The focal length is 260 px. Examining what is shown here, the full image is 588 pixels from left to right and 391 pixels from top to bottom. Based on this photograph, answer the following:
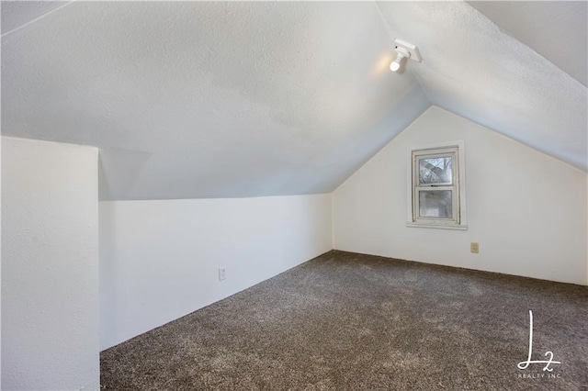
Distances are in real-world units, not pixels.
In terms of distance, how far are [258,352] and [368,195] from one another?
262cm

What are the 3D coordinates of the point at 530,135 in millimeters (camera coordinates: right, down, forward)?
(1893, -482, 2043)

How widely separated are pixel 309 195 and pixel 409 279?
155cm

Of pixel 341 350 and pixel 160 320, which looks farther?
pixel 160 320

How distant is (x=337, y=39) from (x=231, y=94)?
24.0 inches

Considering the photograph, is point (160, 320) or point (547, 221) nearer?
point (160, 320)

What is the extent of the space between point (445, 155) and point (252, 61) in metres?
2.78

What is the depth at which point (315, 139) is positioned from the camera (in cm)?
216

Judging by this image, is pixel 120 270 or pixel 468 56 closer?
pixel 468 56

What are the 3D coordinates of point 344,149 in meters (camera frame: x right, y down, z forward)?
(0.54, -0.49, 2.70)

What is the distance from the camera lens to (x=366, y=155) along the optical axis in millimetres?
3291

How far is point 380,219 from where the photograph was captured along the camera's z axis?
3.53m

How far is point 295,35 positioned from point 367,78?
32.5 inches

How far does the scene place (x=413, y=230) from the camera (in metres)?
3.29

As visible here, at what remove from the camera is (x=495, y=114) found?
2012 millimetres

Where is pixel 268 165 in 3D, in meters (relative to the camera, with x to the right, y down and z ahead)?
(-0.21, -0.25, 2.16)

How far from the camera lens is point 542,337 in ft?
5.24

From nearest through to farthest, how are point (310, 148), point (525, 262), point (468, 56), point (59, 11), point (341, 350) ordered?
point (59, 11) → point (468, 56) → point (341, 350) → point (310, 148) → point (525, 262)

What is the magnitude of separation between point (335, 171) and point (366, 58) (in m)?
1.67

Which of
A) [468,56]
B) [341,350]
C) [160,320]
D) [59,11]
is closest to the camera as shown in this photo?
[59,11]

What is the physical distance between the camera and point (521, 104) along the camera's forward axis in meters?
1.47

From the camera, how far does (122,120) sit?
1.14 m

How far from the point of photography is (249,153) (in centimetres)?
186
